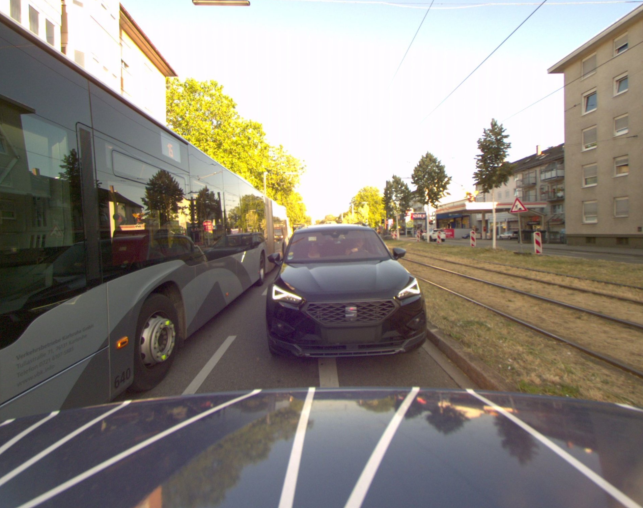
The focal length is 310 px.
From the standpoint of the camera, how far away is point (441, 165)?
89.9ft

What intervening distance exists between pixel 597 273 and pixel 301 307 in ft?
38.4

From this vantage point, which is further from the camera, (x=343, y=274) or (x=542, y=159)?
(x=542, y=159)

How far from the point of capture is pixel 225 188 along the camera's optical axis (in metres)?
5.65

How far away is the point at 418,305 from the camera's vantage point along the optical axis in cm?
342

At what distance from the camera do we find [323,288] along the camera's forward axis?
347 cm

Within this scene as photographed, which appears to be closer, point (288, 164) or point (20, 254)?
point (20, 254)

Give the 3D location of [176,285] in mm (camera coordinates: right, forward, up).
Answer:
(-1666, 3481, -358)

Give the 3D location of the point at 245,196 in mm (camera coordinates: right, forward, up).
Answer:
(-1850, 7257, 1387)

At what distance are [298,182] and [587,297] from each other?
144ft

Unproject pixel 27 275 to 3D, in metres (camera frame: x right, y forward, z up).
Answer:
(-1.78, 1.81, -0.13)

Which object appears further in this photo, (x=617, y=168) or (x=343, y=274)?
(x=617, y=168)

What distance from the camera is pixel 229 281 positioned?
18.7ft

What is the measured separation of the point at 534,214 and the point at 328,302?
5857 centimetres

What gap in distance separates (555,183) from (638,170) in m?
30.2

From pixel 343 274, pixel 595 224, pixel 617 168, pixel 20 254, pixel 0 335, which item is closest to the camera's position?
pixel 0 335

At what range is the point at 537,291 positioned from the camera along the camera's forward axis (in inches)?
315

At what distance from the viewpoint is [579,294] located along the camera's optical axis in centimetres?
762

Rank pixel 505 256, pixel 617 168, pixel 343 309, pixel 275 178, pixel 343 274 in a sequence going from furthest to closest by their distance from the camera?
pixel 275 178, pixel 617 168, pixel 505 256, pixel 343 274, pixel 343 309

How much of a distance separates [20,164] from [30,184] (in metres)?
0.13

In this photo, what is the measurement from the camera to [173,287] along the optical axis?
11.0ft

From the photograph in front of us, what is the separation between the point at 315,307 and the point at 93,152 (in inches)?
91.1

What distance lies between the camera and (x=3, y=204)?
5.44 ft
